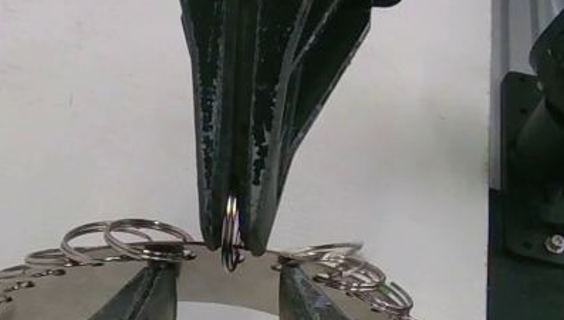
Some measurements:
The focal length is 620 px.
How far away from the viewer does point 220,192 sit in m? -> 0.12m from the camera.
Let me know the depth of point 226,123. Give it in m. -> I'd estimate 0.12m.
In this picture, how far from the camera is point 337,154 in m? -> The camera is 0.49m from point 337,154.
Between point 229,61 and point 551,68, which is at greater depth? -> Point 551,68 sits farther back.
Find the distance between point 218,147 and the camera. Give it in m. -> Maybe 0.12m.
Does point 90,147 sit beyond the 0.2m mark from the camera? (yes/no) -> Yes
